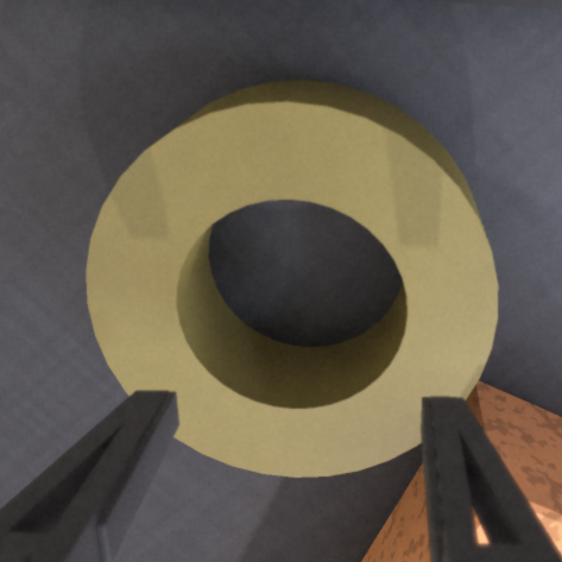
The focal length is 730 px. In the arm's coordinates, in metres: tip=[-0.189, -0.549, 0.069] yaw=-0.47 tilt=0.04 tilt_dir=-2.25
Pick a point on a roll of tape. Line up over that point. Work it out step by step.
Roll of tape: pixel (257, 374)
Where the gripper would land: (323, 298)
Gap right in the picture: about -0.009 m
Gap up in the picture: about -0.008 m
Picture right, in the arm's axes = (cos(yaw), sin(yaw)) = (cos(-0.47), sin(-0.47)) = (0.892, -0.453)
Picture up, in the arm's axes = (-sin(yaw), cos(yaw)) = (0.453, 0.892)
Move = gap right * picture right + gap up * picture up = -0.009 * (0.892, -0.453) + (-0.008) * (0.453, 0.892) = (-0.012, -0.003) m
New position = tip + move = (-0.189, -0.549) + (-0.012, -0.003) = (-0.201, -0.552) m
Length of the move = sqrt((-0.012)^2 + (-0.003)^2) = 0.012 m
Lined up already (within 0.02 m)? 0.012 < 0.02, so yes
